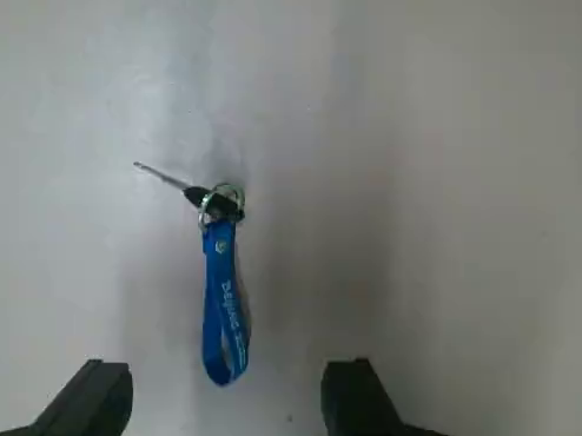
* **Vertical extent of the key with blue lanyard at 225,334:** 1.8cm
